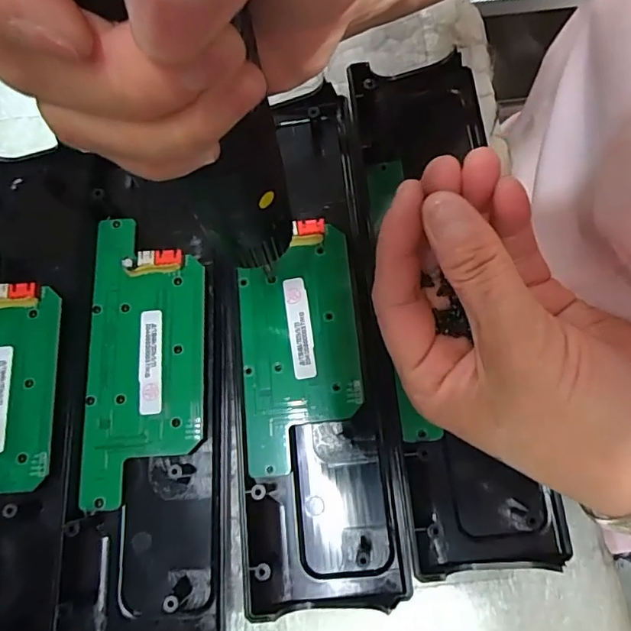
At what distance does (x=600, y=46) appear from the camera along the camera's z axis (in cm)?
15.4

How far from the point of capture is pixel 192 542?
0.226 m

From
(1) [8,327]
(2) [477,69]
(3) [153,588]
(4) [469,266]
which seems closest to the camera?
(4) [469,266]

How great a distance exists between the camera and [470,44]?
0.295 metres

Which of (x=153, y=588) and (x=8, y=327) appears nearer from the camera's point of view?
(x=153, y=588)

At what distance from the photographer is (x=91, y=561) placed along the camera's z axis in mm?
220

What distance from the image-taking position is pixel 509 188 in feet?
0.515

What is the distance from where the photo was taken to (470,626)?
216mm

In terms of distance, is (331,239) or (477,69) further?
(477,69)

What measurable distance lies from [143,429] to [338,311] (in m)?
0.105

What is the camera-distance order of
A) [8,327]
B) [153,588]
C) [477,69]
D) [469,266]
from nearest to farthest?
[469,266]
[153,588]
[8,327]
[477,69]

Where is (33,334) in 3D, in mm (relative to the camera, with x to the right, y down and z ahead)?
(-136, 9, 245)

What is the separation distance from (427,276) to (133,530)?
0.557 feet

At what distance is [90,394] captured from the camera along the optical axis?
0.237 m

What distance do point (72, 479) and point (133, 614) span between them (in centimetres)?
6.3

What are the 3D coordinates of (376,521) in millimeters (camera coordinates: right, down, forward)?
(27, 91, 225)

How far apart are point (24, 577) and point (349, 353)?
0.173 m

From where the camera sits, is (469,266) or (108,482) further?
(108,482)

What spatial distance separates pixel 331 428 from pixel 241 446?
0.042 meters

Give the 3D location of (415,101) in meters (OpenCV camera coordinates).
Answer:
(0.056, -0.119, 0.284)

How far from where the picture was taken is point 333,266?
252 millimetres

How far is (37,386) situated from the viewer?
0.239m

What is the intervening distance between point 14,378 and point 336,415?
153mm
